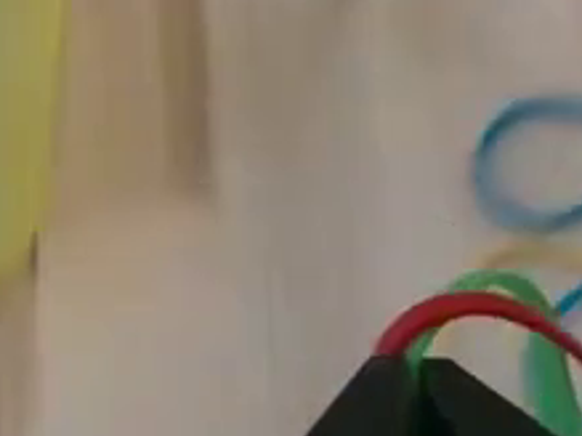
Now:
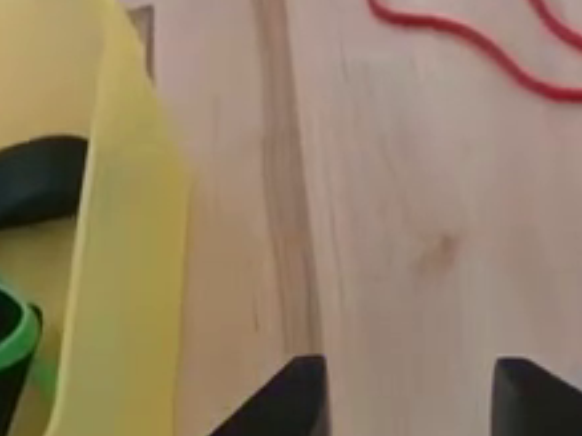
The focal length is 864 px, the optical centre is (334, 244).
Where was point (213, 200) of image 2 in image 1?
out of view
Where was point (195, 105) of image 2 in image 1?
out of view
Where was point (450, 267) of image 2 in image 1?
[347, 13]
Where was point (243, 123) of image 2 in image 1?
out of view
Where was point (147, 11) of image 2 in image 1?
out of view
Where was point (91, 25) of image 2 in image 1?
out of view
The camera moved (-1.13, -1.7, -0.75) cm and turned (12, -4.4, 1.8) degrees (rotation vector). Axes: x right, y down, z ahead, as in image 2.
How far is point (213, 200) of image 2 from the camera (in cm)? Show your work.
Match in image 1: out of view, so can't triangulate
Estimated depth: about 24.1 cm
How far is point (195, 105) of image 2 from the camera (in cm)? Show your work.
Match in image 1: out of view, so can't triangulate
Estimated depth: about 25.8 cm
